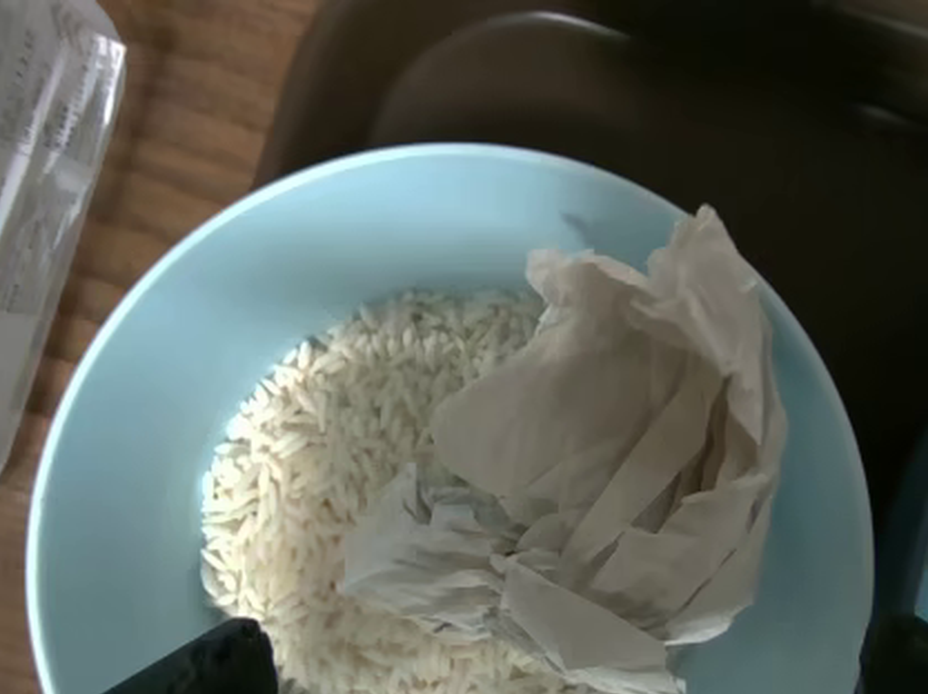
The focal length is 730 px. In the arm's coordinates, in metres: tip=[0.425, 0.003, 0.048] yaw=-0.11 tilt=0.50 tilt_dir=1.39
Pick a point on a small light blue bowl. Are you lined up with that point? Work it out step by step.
Small light blue bowl: at (428, 214)
Where the gripper would land: (554, 641)
Gap right in the picture ≈ -0.020 m
Gap up in the picture ≈ 0.064 m
Picture right, in the arm's axes = (cos(yaw), sin(yaw)) = (cos(-0.11), sin(-0.11)) = (0.994, -0.110)
Picture up, in the arm's axes = (-sin(yaw), cos(yaw)) = (0.110, 0.994)
Move = gap right × picture right + gap up × picture up = -0.020 × (0.994, -0.110) + 0.064 × (0.110, 0.994) = (-0.013, 0.066) m
Goal = tip + move = (0.425, 0.003) + (-0.013, 0.066) = (0.412, 0.069) m
Distance to move = √((-0.013)² + 0.066²) = 0.067 m
Lined up (within 0.02 m)? 0.067 ≥ 0.02, so no
